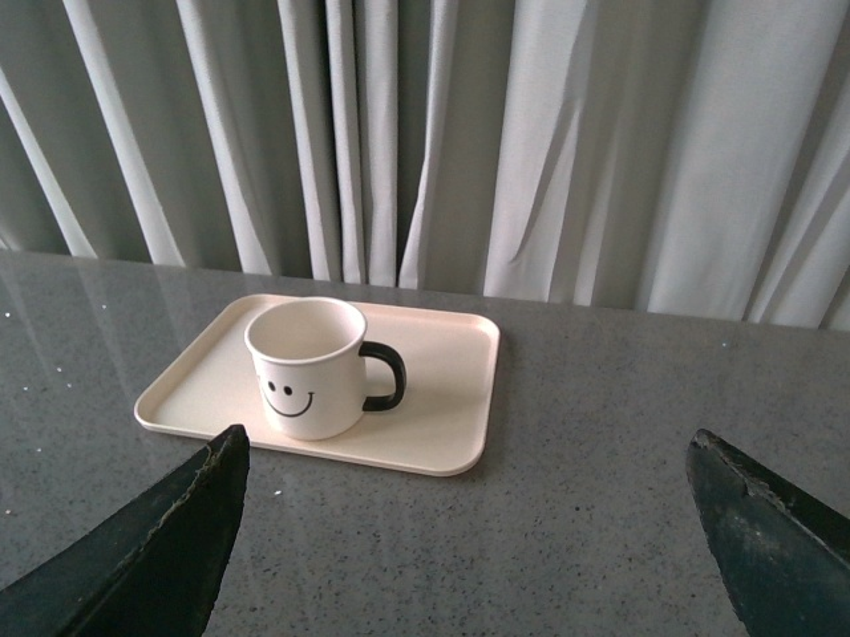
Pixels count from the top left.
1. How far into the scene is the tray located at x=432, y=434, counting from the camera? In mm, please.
443
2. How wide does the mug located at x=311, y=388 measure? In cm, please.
10.2
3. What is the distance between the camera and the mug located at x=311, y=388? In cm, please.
39.5
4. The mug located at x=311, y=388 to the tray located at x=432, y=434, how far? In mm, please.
112
